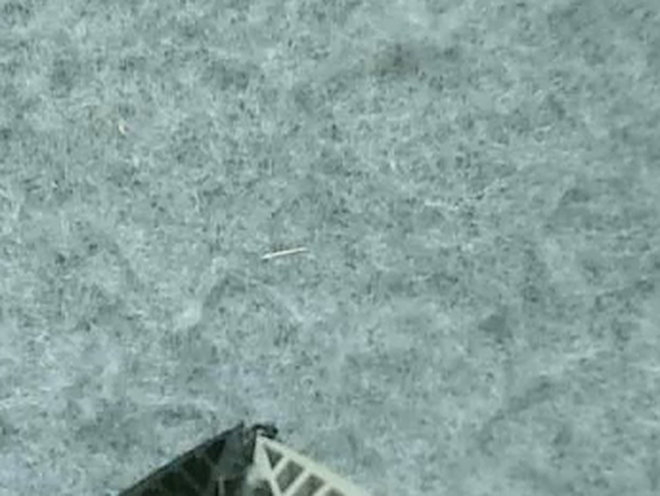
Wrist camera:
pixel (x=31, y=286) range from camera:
0.14 m
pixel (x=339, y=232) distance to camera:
0.14 m
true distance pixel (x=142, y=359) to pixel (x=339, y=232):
0.04 m
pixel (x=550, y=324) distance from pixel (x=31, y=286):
0.09 m
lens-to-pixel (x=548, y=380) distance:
0.13 m
